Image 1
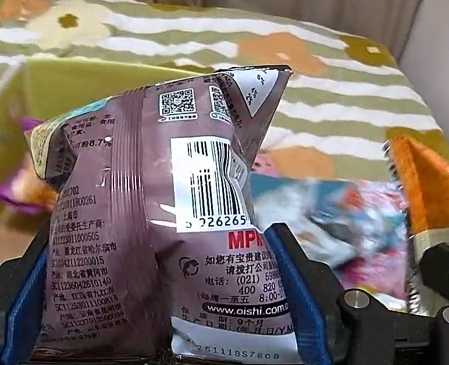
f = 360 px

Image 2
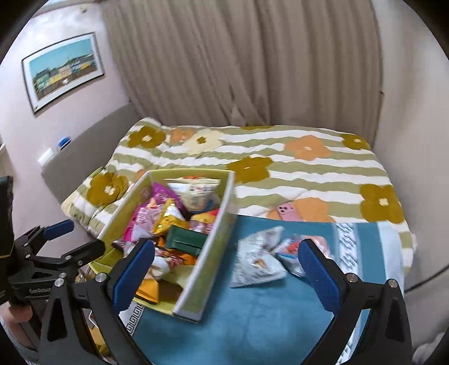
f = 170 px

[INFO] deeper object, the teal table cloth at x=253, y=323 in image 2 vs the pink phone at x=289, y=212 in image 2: the pink phone
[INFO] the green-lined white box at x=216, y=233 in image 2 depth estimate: 10.8in
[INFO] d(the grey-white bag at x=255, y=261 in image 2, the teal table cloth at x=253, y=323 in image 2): 5.0in
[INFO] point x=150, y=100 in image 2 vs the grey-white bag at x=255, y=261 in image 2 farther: point x=150, y=100 in image 2
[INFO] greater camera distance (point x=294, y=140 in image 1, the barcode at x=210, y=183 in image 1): point x=294, y=140 in image 1
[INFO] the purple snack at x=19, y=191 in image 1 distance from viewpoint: 12.3in
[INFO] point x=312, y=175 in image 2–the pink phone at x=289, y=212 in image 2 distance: 9.9in
